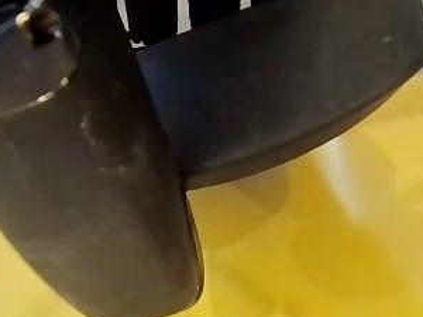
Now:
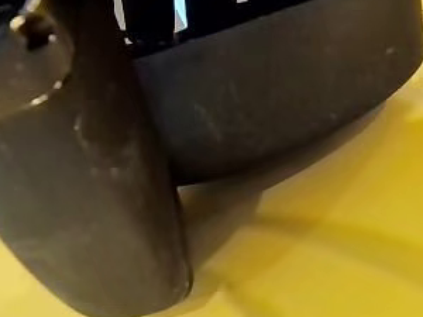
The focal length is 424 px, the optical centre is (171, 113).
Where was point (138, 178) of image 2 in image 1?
on the gripper
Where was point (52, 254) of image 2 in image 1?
on the gripper
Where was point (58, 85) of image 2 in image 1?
on the gripper
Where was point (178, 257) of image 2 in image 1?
on the gripper
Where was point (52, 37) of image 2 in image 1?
on the gripper
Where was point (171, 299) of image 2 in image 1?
on the gripper
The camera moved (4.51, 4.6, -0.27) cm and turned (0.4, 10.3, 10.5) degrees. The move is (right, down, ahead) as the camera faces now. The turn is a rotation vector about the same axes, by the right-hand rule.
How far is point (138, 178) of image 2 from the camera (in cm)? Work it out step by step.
In image 1: it moves with the camera, so can't triangulate
Depth ≈ 6.7 cm
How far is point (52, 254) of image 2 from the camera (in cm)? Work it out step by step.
In image 1: it moves with the camera, so can't triangulate
Depth ≈ 6.8 cm
